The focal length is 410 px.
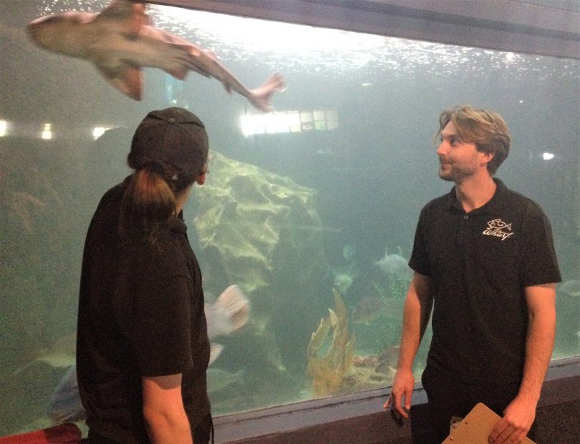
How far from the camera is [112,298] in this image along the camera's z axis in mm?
1103

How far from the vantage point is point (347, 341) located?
5062 mm

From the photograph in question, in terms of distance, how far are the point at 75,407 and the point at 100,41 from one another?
5.51 feet

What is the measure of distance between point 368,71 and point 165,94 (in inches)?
635

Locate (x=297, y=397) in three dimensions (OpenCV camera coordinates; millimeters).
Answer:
(96, 2242, 5285)

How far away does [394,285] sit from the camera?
8.84 m

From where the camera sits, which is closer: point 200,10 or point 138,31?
point 138,31

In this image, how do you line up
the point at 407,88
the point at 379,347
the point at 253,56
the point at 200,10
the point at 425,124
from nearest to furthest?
the point at 200,10 → the point at 379,347 → the point at 253,56 → the point at 407,88 → the point at 425,124

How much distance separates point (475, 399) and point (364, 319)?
5.04 meters

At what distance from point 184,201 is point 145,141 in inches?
9.0

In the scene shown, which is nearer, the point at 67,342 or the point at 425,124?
the point at 67,342

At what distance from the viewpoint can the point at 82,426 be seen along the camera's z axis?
8.71 feet

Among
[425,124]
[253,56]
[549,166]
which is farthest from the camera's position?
[425,124]

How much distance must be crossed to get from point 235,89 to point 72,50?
757 mm

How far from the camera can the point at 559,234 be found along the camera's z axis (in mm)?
9812

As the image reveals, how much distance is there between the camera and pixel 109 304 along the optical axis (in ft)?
3.73

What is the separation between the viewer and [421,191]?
24.8 m

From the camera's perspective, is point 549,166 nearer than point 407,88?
Yes

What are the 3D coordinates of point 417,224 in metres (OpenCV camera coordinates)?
(0.68, 0.02, 2.19)

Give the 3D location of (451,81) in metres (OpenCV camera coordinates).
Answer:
(9.85, -8.61, 25.23)

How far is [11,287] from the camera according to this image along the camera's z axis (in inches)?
127

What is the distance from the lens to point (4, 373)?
336 centimetres

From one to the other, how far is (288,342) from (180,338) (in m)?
8.06
